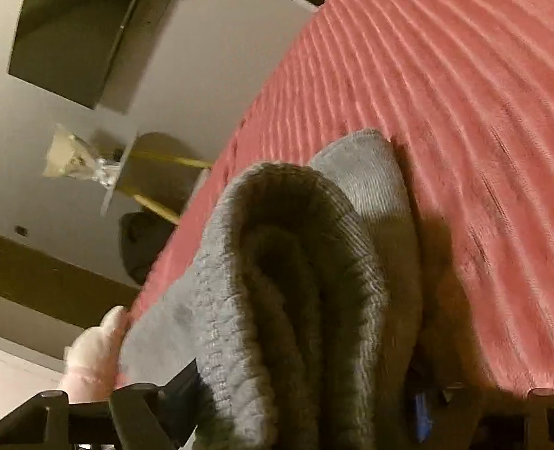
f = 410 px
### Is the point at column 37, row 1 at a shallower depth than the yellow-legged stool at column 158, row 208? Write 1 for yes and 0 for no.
1

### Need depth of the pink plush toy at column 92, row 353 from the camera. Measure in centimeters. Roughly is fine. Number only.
79

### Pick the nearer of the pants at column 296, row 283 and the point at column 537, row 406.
point at column 537, row 406

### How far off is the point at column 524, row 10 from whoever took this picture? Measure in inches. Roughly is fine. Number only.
5

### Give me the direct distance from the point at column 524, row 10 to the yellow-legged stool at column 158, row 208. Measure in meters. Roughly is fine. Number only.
2.07

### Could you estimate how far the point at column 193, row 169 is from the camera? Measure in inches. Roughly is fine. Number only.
81

